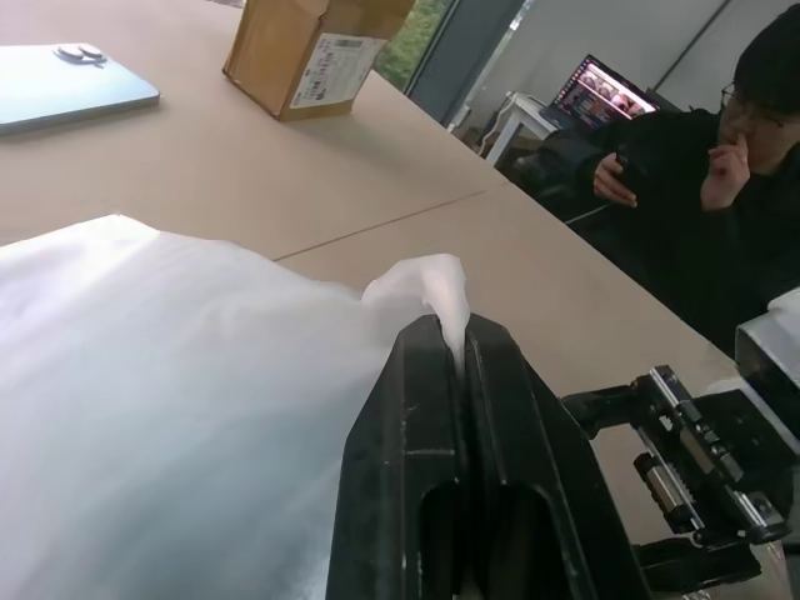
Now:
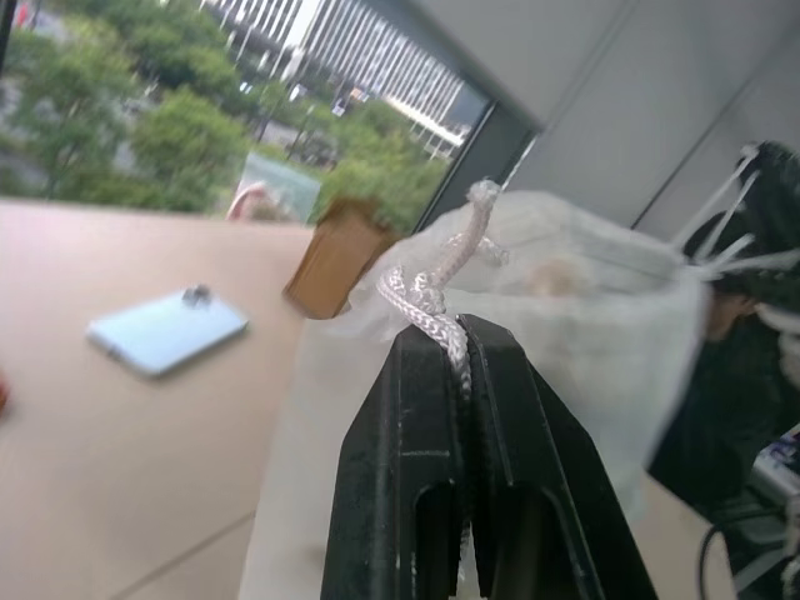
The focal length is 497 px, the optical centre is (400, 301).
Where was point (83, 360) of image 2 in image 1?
out of view
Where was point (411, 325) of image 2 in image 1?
moved
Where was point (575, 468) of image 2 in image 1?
on the gripper
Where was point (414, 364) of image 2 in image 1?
on the gripper
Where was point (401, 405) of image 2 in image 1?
on the gripper
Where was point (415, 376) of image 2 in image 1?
on the gripper
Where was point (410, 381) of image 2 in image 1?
on the gripper
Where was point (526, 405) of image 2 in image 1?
on the gripper
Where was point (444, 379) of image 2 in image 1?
on the gripper
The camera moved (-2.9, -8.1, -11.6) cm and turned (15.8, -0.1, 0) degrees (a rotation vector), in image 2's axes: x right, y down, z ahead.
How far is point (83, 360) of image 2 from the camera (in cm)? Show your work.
Match in image 1: out of view, so can't triangulate
Estimated depth: about 39.4 cm
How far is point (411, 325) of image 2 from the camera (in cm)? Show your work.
Match in image 1: it moved, so can't triangulate
Estimated depth: about 8.6 cm
